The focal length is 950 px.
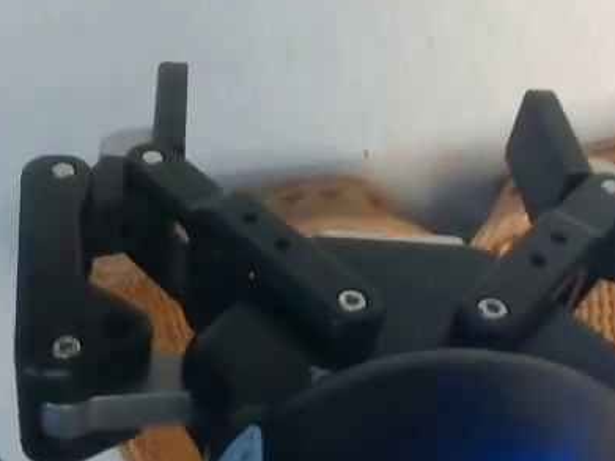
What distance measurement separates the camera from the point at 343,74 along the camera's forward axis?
17.11 inches

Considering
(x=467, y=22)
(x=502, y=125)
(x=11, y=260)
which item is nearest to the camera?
(x=467, y=22)

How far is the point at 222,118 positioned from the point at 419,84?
0.303 feet

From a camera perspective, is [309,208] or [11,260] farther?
[11,260]

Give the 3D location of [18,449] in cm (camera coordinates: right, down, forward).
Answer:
(-20.1, 15.2, 65.6)

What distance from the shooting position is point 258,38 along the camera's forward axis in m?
0.42

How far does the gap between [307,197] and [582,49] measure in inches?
5.43

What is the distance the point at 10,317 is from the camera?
55.5 centimetres

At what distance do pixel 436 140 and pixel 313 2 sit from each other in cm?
9.6

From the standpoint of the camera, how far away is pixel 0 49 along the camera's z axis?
0.42m

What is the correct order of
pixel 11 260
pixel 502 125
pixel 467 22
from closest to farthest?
pixel 467 22 < pixel 502 125 < pixel 11 260

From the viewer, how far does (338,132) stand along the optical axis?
45.8cm

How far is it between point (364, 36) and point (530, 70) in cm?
7.6

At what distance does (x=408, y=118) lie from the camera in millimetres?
453

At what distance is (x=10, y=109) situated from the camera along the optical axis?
1.463ft

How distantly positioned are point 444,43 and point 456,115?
0.04 metres

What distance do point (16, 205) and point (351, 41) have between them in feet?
0.65

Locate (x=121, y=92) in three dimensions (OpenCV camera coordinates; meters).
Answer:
(-0.086, -0.065, 0.440)

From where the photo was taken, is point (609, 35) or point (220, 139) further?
point (220, 139)

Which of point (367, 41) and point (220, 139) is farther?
point (220, 139)

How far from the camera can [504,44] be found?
0.42m

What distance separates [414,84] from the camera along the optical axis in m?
0.44

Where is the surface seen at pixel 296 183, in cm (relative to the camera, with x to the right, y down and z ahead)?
(-0.5, -2.3, 47.4)
